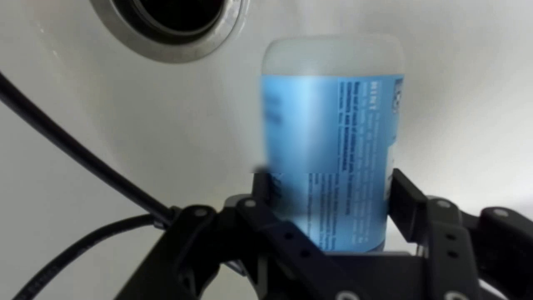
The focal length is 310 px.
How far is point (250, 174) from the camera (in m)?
0.307
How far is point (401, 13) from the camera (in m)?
0.228
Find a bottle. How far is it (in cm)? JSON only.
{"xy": [333, 141], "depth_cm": 12.9}
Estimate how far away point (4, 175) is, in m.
0.315
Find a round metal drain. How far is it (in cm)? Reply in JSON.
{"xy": [174, 52], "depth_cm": 25.4}
